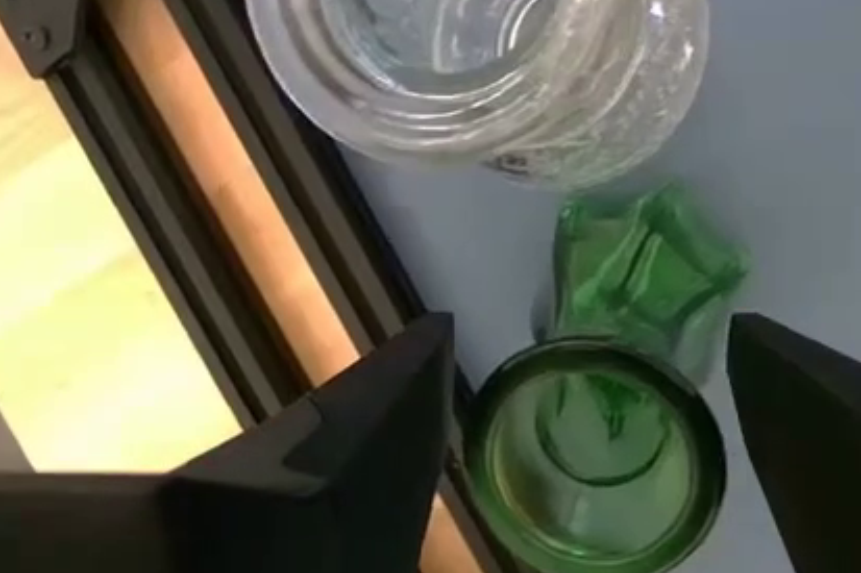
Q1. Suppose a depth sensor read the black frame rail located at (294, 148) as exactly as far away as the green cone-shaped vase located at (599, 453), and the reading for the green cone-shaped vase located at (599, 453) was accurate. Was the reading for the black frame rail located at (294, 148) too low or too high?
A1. too low

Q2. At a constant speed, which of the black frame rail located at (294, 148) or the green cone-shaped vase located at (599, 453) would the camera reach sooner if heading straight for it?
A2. the green cone-shaped vase

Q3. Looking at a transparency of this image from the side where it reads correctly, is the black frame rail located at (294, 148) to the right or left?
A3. left

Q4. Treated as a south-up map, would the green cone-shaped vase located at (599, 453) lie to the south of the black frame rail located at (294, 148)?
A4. no

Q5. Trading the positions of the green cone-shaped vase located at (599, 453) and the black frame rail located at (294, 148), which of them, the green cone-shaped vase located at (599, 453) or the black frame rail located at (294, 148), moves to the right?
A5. the black frame rail

